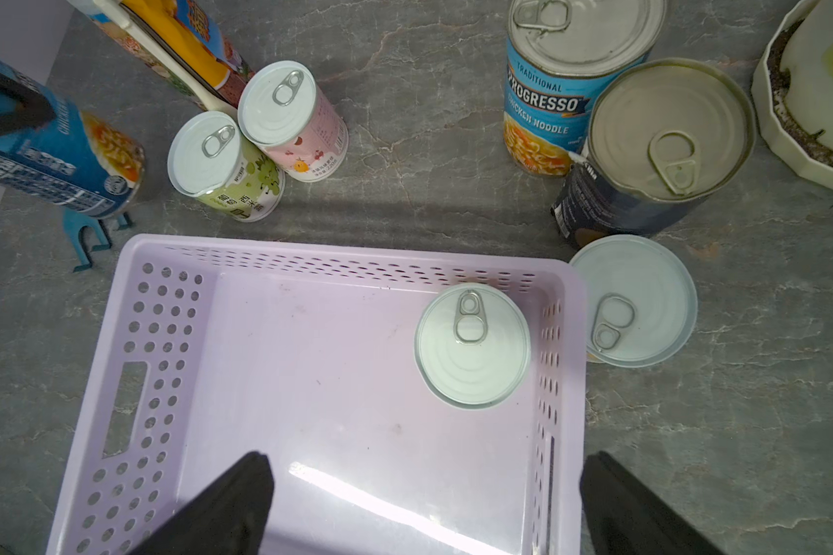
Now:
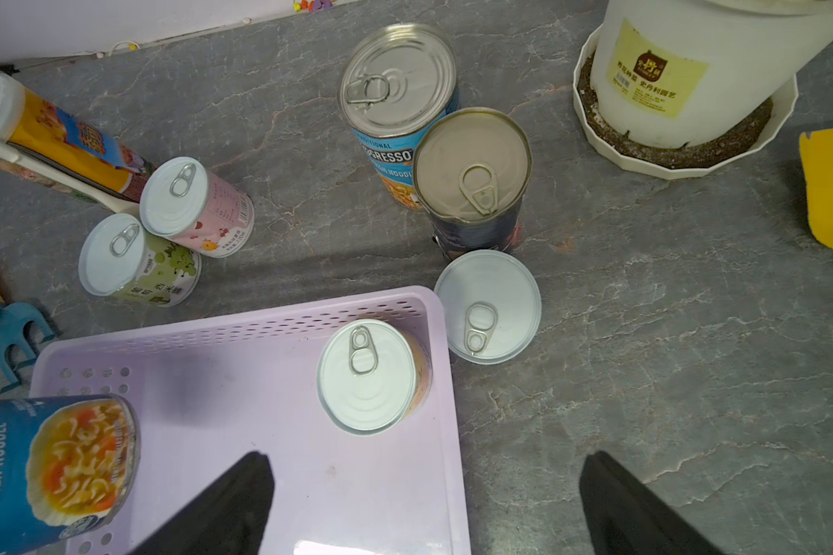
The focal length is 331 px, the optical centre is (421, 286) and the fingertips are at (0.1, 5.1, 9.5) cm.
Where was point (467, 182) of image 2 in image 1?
[660, 151]
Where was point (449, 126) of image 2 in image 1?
[647, 77]
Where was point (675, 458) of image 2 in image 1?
[792, 514]
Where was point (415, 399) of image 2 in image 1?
[518, 383]
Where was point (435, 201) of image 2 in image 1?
[612, 165]
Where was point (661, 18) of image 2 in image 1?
out of view
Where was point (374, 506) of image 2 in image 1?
[436, 474]
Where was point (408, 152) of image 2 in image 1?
[577, 101]
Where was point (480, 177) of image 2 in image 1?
[677, 147]
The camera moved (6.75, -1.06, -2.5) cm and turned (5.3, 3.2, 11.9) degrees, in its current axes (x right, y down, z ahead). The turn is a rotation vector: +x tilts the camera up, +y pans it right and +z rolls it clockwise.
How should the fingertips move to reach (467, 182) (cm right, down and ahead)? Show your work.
Match in image 1: (660, 151)
Lens distortion: small
Corrected for the turn = (660, 151) rotated by (-5.3, -3.2, -11.9) degrees = (598, 149)
Shift in x = 598 - 467 = 131 px
Pixels from centre = 598 - 421 = 177 px
Depth = (focal length * move right - pixels from centre * move ahead) / shift = (331 * 6.75 - 177 * (-2.5)) / 131 = (2234.25 - (-442.5)) / 131 = 2676.75 / 131 = 20.4 cm
Right of the camera ≈ 2.9 cm
Down from the camera ≈ -6.0 cm
From the fingertips = (right, down, depth) - fingertips = (2.9, -6.0, 20.4) - (0.1, 5.1, 9.5) = (2.8, -11.1, 10.9) cm
Between the fingers? no
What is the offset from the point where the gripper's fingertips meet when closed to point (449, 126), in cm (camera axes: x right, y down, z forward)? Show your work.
Match in image 1: (647, 77)
Lens distortion: small
Corrected for the turn = (647, 77) rotated by (-5.3, -3.2, -11.9) degrees = (569, 87)
Shift in x = 569 - 449 = 120 px
Pixels from centre = 569 - 421 = 148 px
Depth = (focal length * move right - pixels from centre * move ahead) / shift = (331 * 6.75 - 148 * (-2.5)) / 120 = (2234.25 - (-370)) / 120 = 2604.25 / 120 = 21.7 cm
Right of the camera ≈ 1.8 cm
Down from the camera ≈ -9.8 cm
From the fingertips = (right, down, depth) - fingertips = (1.8, -9.8, 21.7) - (0.1, 5.1, 9.5) = (1.7, -14.9, 12.2) cm
Between the fingers? no
